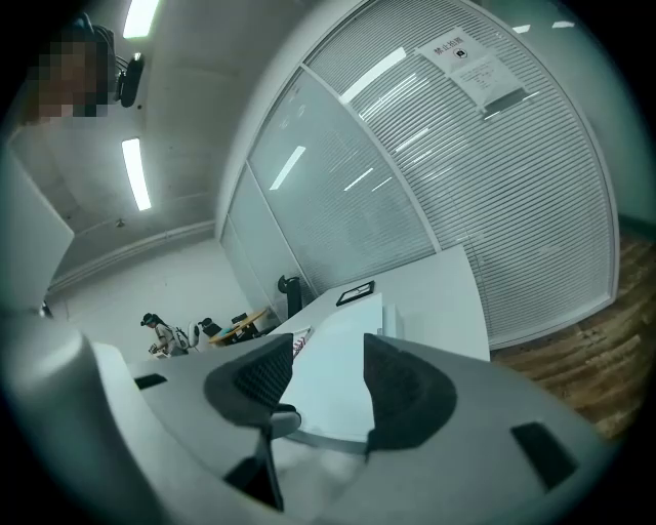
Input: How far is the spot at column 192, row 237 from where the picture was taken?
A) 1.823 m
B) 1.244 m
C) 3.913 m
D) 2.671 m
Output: D
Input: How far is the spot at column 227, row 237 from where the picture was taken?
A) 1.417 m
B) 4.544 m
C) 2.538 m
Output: C
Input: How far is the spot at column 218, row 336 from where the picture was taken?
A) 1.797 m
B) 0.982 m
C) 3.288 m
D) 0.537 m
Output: A
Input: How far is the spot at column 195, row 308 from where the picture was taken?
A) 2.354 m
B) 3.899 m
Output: A
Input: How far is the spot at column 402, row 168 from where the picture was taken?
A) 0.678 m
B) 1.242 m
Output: A
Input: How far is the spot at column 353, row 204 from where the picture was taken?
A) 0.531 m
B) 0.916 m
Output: B
